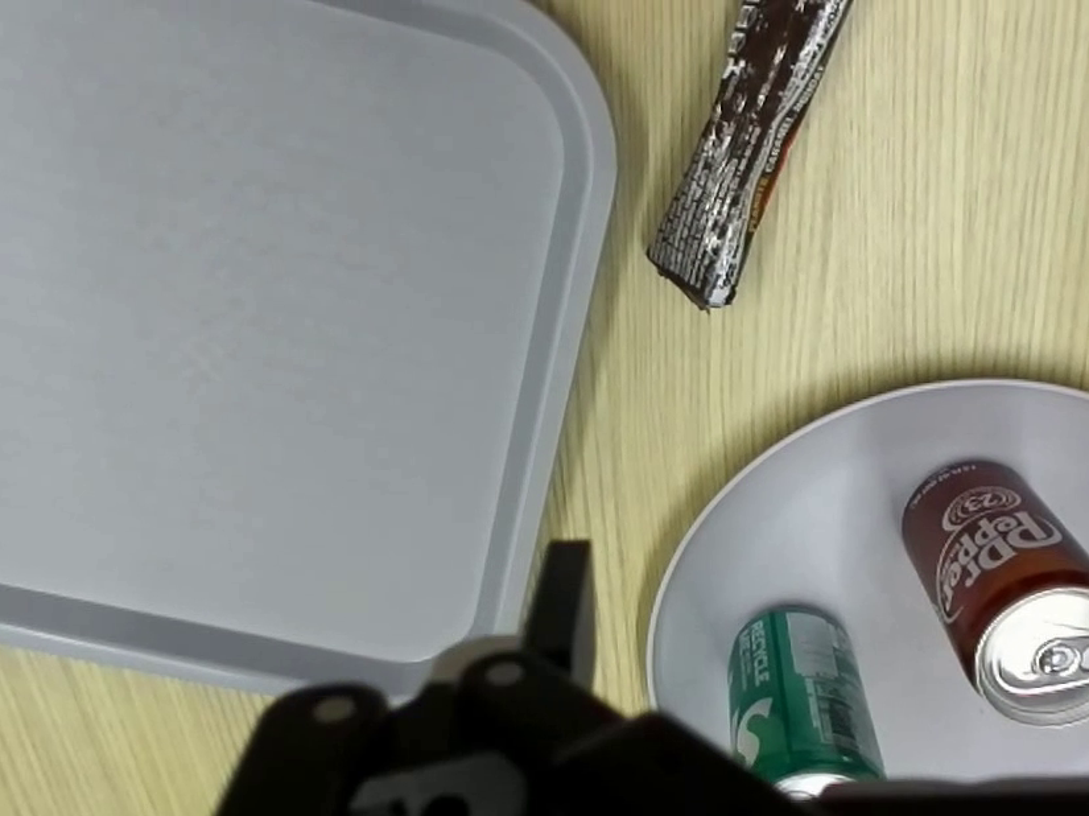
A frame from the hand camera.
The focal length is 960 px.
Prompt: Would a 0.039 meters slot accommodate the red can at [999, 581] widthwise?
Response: No.

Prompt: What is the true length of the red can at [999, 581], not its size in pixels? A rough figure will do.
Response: 0.11 meters.

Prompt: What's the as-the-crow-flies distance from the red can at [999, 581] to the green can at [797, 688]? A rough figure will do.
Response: 0.09 meters.

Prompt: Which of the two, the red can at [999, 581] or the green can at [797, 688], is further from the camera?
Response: The green can.

